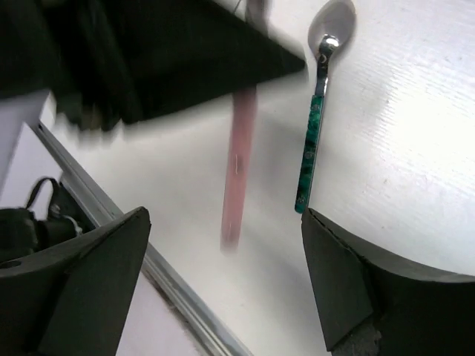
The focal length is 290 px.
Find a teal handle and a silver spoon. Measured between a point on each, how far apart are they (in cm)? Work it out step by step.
Teal handle: pixel (307, 167), depth ≈ 28.2 cm
Silver spoon: pixel (332, 26), depth ≈ 27.4 cm
Offset across the image ≈ 13.6 cm
Depth offset = 28.2 − 27.4 = 0.8 cm
Straight-line distance = √(offset across the image² + depth offset²) = √(13.6² + 0.8²) = 13.6 cm
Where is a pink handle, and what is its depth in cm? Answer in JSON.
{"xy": [241, 146], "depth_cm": 33.1}
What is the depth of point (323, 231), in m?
0.115
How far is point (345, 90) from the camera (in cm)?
27.2
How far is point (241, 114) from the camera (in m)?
0.332
